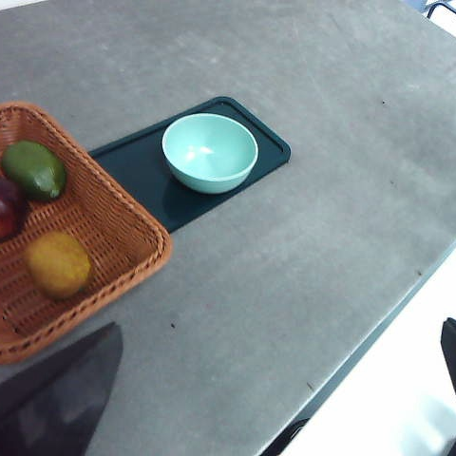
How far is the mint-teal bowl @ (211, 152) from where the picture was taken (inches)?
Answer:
~23.8 in
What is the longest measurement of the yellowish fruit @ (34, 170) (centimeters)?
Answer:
~7.4 cm
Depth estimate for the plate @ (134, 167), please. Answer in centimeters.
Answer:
~57.5 cm
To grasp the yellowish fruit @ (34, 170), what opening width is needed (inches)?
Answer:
~1.9 in
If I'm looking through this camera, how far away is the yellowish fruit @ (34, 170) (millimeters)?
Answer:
~469 mm
